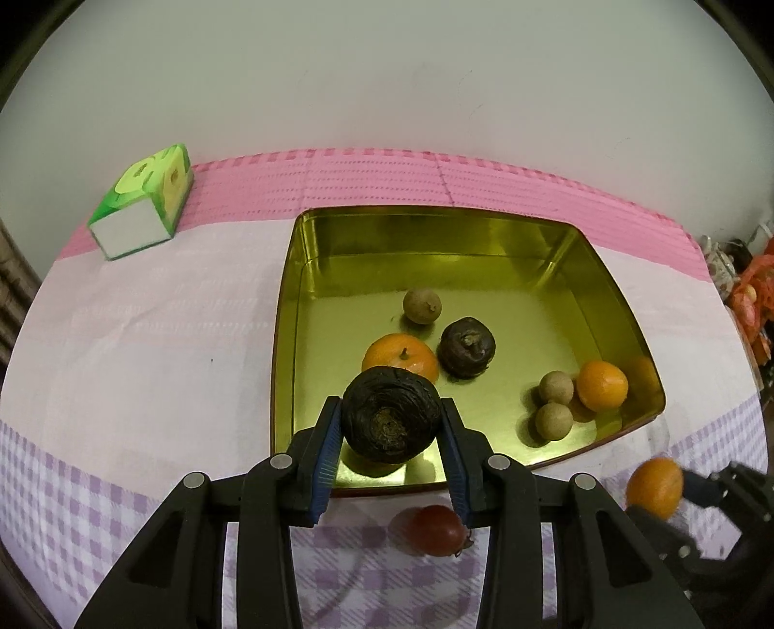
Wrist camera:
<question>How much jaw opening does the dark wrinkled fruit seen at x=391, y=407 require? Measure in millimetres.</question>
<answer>37 mm.</answer>
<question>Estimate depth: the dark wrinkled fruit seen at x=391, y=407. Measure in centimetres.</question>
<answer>10.5 cm.</answer>
